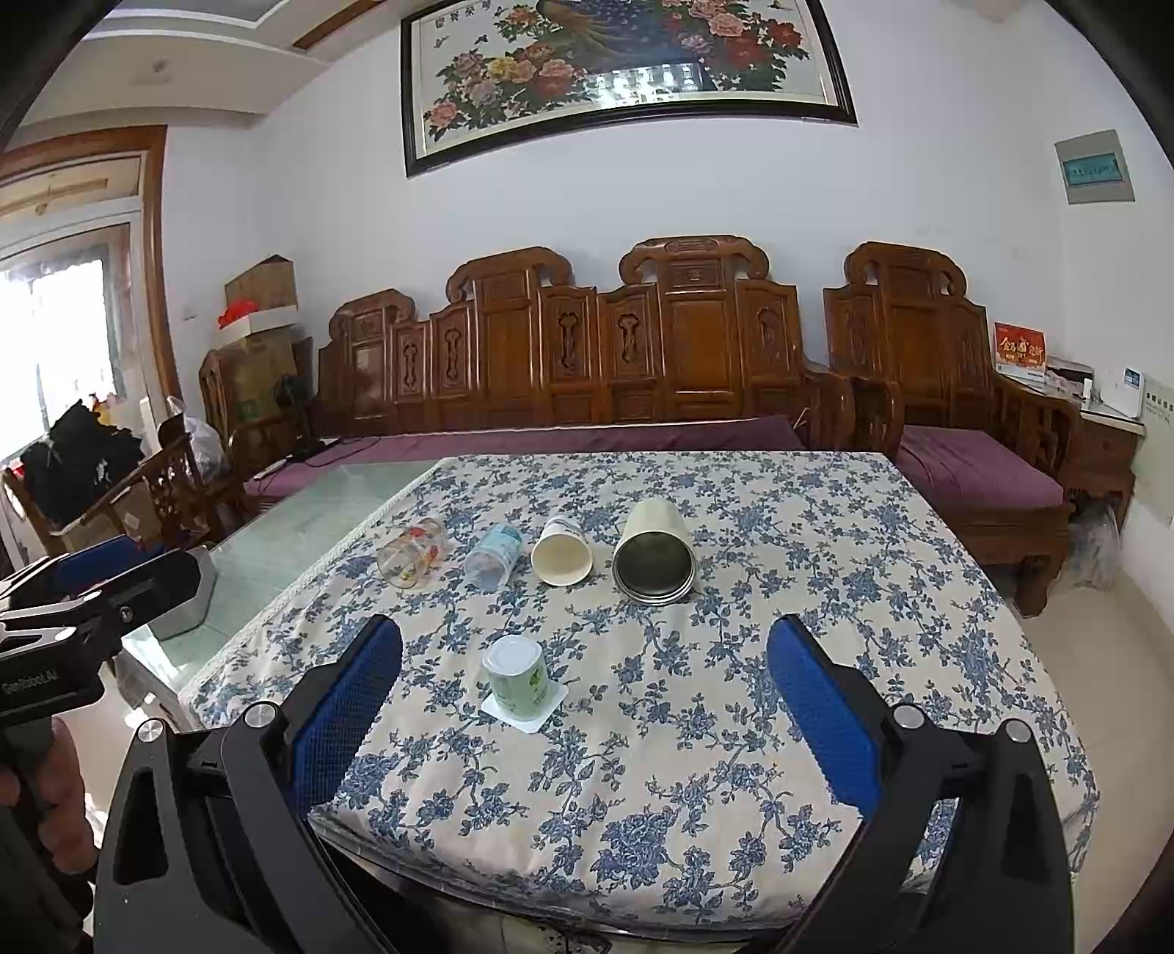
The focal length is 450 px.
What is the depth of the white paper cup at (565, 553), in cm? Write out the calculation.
Actual span ≈ 6.9 cm
Edge pixels: (539, 540), (591, 567)
Span in pixels = sqrt((591 - 539)^2 + (567 - 540)^2) = 59 px
Distance from the camera = focal length * actual span / span in pixels = 450 * 6.9 / 59 = 52.6 cm
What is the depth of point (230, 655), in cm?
42.6
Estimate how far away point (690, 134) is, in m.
1.21
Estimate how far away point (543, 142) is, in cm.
133.8
